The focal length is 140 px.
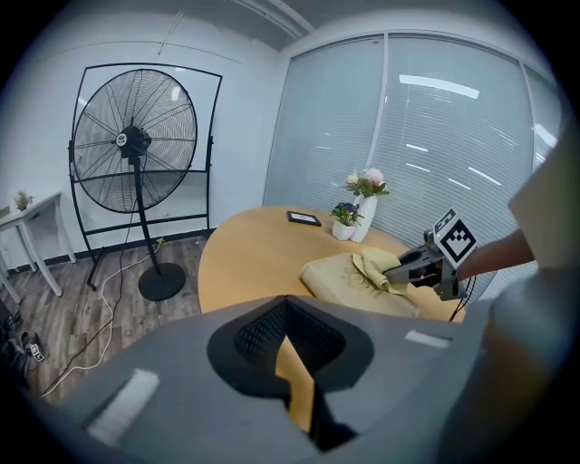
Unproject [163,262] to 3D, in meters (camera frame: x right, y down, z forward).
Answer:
(-1.195, 0.303, 1.035)

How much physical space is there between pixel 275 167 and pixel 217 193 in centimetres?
71.3

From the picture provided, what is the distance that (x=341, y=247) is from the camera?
0.47 m

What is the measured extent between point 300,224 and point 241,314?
0.53 metres

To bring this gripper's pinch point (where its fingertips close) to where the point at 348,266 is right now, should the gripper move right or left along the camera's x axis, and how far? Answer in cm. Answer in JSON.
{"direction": "right", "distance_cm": 12.9}

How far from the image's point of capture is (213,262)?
27.4cm

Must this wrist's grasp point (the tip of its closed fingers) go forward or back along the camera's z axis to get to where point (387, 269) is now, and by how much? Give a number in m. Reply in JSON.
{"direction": "forward", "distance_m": 0.140}

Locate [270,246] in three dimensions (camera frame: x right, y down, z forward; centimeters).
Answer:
(-4.8, 4.5, 38.4)

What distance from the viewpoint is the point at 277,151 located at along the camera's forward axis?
1.41 metres

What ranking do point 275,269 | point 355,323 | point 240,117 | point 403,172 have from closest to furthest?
point 355,323 < point 275,269 < point 403,172 < point 240,117

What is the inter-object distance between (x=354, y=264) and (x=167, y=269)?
4.534 feet

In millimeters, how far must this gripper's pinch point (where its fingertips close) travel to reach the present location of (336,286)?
151

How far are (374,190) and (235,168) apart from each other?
1413 mm

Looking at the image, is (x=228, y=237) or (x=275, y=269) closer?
(x=275, y=269)

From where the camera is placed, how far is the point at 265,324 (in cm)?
7.3

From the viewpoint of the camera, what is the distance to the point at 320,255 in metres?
0.40

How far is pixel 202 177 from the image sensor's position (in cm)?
123.3

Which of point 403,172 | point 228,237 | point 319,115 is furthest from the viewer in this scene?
point 319,115

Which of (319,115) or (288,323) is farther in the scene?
(319,115)

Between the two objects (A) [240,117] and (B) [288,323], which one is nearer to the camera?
(B) [288,323]

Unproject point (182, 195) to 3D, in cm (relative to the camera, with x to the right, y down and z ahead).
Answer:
(-108.5, -37.2, 118.9)

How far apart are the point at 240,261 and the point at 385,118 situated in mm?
1190

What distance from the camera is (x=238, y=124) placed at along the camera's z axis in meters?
1.19

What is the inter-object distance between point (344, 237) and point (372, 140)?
0.77 m

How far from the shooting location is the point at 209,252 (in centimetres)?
29.8

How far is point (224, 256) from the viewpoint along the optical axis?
0.30 metres

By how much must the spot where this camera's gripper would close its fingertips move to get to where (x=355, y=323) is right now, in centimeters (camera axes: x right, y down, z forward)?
(2.8, -0.5, -5.1)
